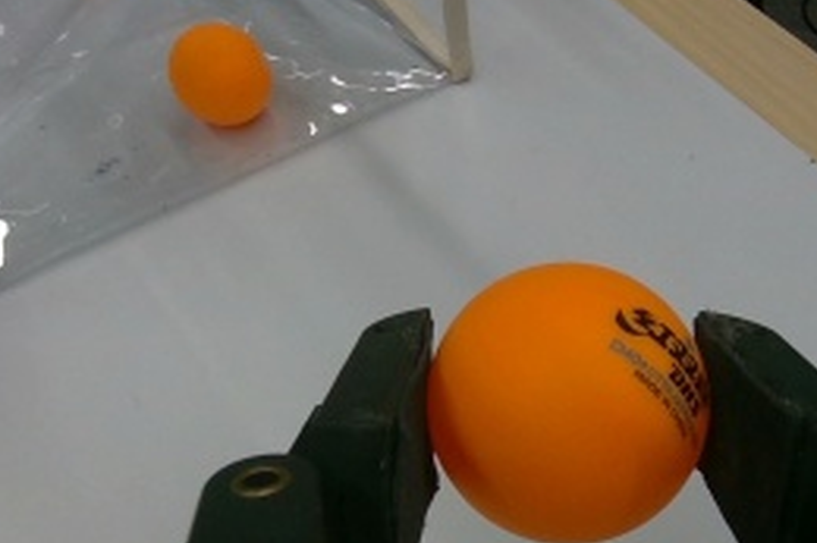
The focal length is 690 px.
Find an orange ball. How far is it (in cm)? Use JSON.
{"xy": [218, 73], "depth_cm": 27.0}
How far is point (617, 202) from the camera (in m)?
0.30
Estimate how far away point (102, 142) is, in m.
0.28
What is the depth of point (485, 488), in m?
0.08
